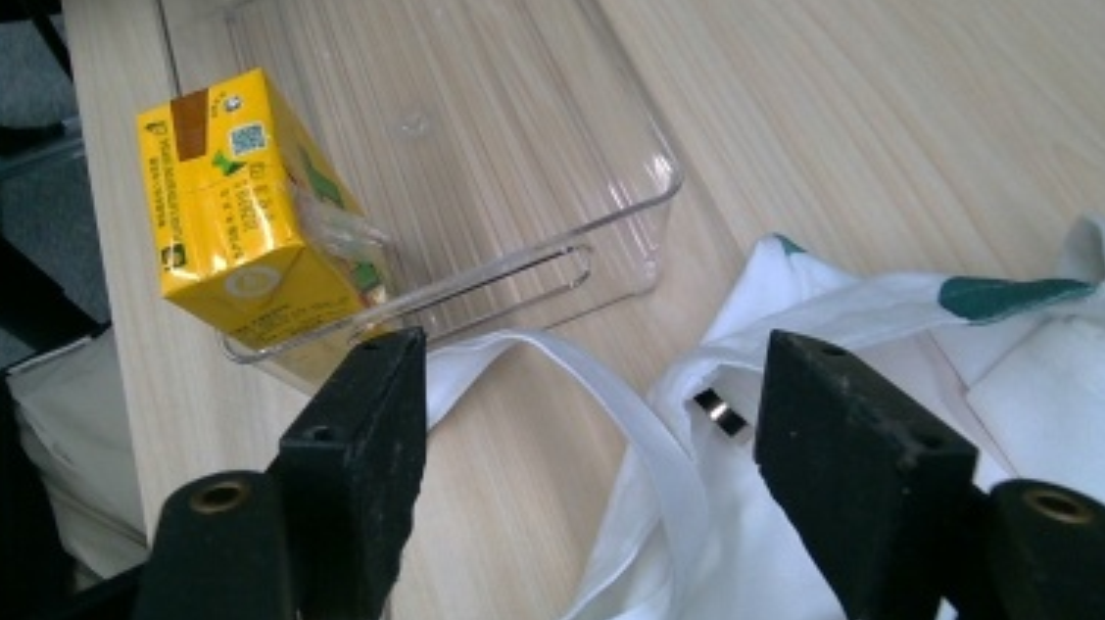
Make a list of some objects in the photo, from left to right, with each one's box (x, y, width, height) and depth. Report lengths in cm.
- white fabric bag: [6, 329, 141, 256], 37.5 cm
- yellow juice box: [138, 68, 250, 282], 16.7 cm

